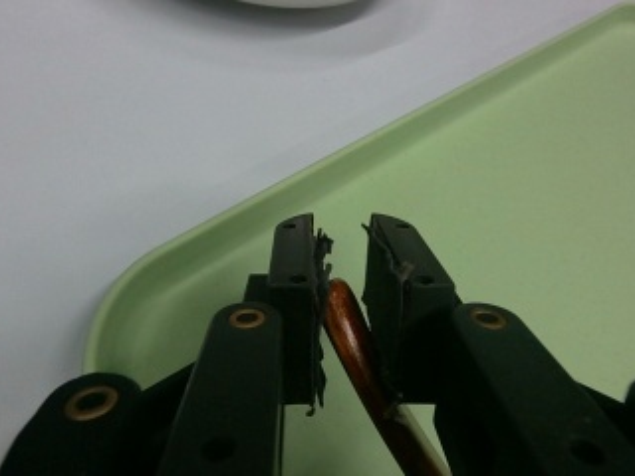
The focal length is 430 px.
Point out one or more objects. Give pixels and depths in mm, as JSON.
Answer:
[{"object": "tray", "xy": [576, 199], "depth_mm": 185}, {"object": "handle", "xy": [356, 348], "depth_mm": 88}]

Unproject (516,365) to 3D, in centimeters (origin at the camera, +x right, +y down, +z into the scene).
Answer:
(2.8, 1.8, 6.2)

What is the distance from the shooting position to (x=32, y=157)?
14.1 centimetres

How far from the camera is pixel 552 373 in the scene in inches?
2.38

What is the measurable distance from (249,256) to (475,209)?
0.297 ft

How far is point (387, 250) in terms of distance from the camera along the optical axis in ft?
0.290

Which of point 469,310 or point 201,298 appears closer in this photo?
point 469,310

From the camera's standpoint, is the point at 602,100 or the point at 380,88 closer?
the point at 380,88

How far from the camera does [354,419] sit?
0.115 m

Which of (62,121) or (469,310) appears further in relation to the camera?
(62,121)

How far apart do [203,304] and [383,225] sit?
0.057 metres

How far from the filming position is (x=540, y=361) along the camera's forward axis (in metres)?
0.063

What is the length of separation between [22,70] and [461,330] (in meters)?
0.181

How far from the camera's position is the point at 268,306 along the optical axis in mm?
74

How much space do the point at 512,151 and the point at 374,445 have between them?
0.459ft

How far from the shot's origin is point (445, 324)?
2.96 inches

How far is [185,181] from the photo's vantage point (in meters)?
0.149

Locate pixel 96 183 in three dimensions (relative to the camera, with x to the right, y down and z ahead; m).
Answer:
(-0.074, -0.018, 0.141)
